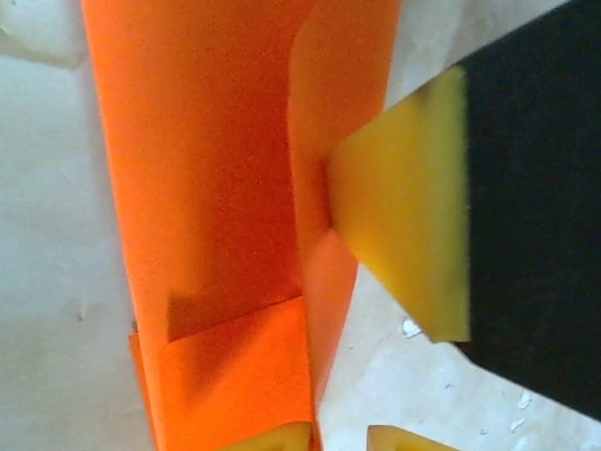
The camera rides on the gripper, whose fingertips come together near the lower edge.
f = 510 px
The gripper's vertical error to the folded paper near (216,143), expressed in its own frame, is 49 millimetres up.
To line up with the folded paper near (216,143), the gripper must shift left.
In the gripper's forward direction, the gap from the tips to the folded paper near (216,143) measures 31 millimetres.
